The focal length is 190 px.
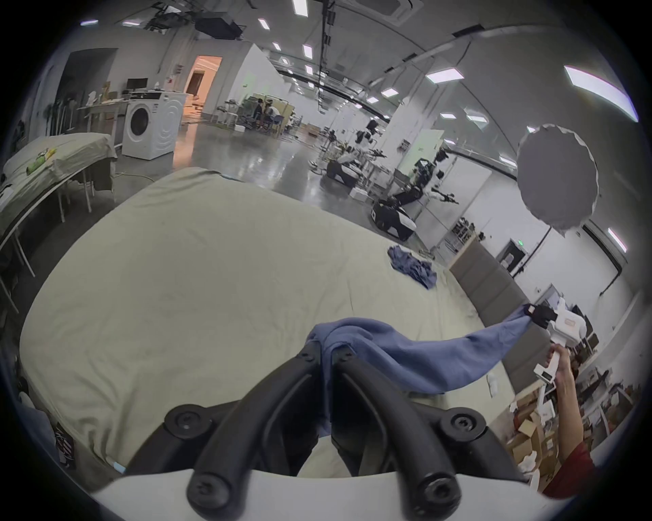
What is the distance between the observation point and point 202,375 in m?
0.26

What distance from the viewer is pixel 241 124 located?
481.5cm

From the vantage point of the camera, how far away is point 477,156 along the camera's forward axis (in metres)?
6.53

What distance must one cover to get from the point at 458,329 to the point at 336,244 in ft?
2.42

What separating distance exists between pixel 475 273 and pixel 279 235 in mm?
1373

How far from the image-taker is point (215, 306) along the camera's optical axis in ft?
1.22

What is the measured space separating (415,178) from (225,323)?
301.6cm

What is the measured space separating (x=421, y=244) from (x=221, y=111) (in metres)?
6.65

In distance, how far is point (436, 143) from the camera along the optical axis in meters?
2.80

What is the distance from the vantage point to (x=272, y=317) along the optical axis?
1.391ft

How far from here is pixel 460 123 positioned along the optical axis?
5.94 meters

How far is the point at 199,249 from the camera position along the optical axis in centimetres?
46.1

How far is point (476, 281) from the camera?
3.680ft

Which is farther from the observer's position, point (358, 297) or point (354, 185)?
point (354, 185)

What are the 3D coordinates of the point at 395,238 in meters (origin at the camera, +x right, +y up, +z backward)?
(1.061, 0.339, -2.797)

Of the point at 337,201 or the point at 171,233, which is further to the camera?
the point at 337,201

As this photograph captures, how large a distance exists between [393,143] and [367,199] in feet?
10.04

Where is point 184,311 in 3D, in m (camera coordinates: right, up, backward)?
(-0.296, -0.105, -0.325)

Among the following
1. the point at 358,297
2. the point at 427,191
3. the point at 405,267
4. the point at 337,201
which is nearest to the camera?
the point at 358,297

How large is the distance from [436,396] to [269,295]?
1.908 ft

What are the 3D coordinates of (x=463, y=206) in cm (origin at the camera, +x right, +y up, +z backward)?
(215.0, 86.5, -244.6)

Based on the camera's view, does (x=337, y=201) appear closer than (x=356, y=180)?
Yes

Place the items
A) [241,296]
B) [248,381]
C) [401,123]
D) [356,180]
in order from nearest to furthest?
1. [248,381]
2. [241,296]
3. [356,180]
4. [401,123]
